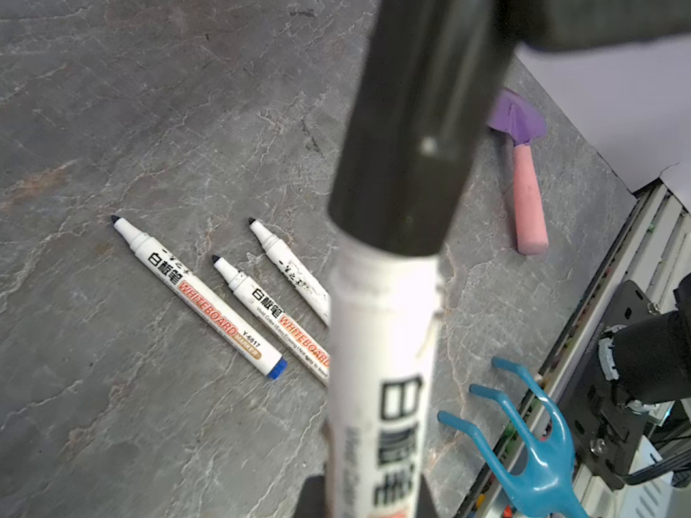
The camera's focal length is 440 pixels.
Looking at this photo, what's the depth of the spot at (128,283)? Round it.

approximately 10 inches

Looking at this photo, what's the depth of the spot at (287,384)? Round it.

approximately 10 inches

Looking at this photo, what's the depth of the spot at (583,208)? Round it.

approximately 18 inches

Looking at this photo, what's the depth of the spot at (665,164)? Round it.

approximately 22 inches

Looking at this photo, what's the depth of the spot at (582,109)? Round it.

approximately 23 inches

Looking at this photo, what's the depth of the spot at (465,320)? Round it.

approximately 13 inches

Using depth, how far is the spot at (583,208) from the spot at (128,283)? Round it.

approximately 17 inches

